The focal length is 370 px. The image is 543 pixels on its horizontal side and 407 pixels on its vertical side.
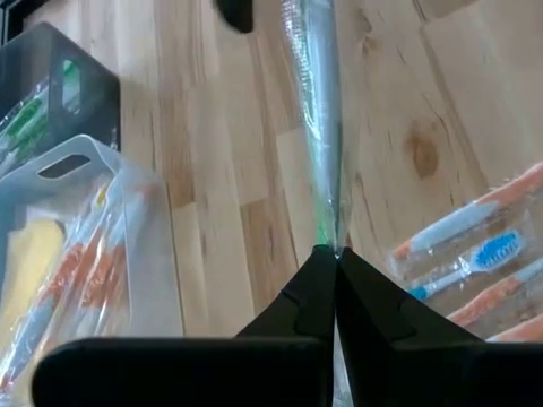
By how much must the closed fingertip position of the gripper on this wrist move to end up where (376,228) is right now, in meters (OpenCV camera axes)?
(0.055, -0.002, 0.145)

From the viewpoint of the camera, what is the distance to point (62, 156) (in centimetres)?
32.8

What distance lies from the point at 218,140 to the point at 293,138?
77 millimetres

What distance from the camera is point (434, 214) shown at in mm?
236

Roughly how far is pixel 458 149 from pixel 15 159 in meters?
0.44

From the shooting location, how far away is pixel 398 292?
74 millimetres

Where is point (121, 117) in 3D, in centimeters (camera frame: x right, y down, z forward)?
(-16.4, -9.5, 41.7)

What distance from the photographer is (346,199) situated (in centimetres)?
26.6

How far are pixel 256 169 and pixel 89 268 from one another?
6.58 inches

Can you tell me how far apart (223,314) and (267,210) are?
0.298 ft

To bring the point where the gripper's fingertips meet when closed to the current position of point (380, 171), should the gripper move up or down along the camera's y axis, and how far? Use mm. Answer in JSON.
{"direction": "up", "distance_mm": 43}

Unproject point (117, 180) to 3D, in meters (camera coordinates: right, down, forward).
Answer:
(-0.135, -0.020, 0.333)

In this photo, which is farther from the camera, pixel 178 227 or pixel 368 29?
pixel 178 227

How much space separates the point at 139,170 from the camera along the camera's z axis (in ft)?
1.12

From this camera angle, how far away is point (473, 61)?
245 millimetres

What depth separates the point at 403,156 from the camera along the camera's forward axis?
255mm

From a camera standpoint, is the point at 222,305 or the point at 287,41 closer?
the point at 222,305

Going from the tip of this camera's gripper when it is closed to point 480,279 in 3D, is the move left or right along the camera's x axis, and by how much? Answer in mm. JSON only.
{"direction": "right", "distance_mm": 109}

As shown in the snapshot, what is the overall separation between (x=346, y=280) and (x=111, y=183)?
300 millimetres

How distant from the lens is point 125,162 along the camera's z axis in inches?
12.83

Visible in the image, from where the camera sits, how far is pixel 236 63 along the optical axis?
0.35 metres

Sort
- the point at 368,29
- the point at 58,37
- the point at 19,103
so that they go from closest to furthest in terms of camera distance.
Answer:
the point at 368,29 → the point at 58,37 → the point at 19,103

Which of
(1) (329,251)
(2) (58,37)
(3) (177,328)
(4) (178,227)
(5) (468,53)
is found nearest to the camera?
(1) (329,251)

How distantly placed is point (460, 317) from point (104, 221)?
0.29 meters

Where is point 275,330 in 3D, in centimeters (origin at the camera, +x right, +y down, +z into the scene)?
(0.1, 2.1, 6.1)

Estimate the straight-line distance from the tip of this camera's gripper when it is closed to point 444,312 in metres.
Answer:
0.15

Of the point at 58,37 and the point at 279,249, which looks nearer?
the point at 279,249
